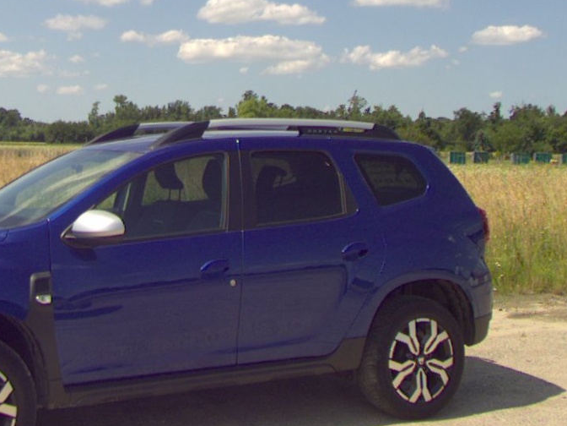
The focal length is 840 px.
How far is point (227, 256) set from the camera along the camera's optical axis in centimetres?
438

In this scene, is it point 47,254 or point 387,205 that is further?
point 387,205

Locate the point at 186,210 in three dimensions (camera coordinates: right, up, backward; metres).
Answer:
(-0.62, 0.01, -5.28)

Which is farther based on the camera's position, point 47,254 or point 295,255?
point 295,255

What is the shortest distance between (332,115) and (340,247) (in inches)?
35.3

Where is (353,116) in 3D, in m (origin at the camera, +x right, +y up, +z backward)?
(0.40, 0.57, -5.31)

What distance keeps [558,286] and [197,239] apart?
7.11m

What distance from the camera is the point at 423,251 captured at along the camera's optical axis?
201 inches

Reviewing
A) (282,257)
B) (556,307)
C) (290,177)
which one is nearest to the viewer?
(282,257)

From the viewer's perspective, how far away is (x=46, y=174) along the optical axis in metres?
4.71

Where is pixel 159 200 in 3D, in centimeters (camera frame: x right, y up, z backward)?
(-85, 8, -578)

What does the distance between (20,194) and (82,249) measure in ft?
2.13

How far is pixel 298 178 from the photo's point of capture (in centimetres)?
637

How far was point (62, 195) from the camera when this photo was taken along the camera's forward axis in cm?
404

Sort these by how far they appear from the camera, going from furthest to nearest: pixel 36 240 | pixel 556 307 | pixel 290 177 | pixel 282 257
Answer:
1. pixel 556 307
2. pixel 290 177
3. pixel 282 257
4. pixel 36 240

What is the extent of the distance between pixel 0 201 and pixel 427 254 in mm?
2463

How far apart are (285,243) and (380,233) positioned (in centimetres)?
63

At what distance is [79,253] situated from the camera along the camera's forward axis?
3992mm

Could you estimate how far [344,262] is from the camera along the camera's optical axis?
4.84 meters

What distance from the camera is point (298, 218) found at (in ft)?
15.5

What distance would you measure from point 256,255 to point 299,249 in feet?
0.93

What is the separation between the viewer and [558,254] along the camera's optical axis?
11.5 metres

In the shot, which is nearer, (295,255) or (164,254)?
(164,254)
